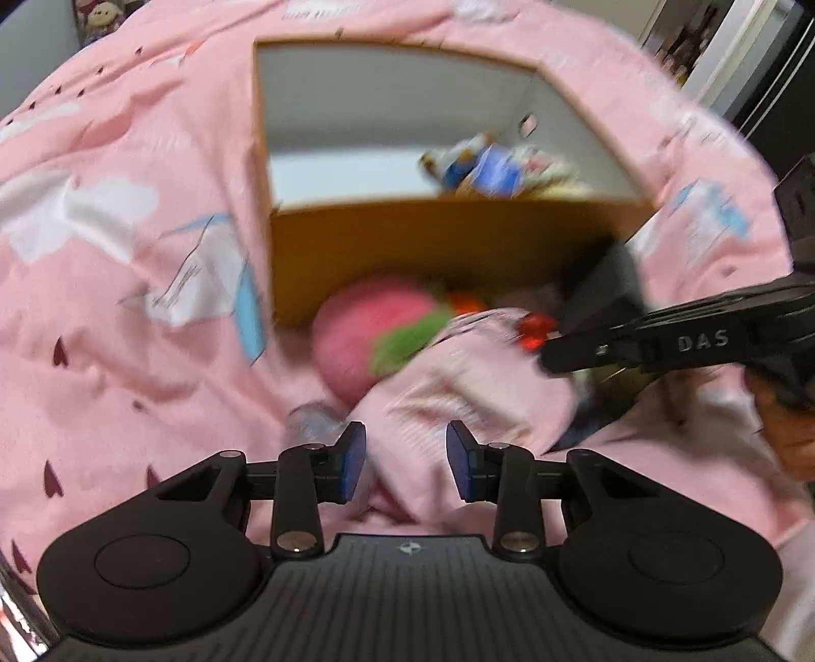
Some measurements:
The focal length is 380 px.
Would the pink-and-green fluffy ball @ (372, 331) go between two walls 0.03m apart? No.
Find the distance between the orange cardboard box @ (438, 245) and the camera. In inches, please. 8.5
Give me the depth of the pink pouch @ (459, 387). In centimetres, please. 18.5
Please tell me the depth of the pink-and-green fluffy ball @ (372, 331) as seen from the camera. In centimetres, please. 20.7
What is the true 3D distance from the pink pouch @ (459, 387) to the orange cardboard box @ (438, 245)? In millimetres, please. 85
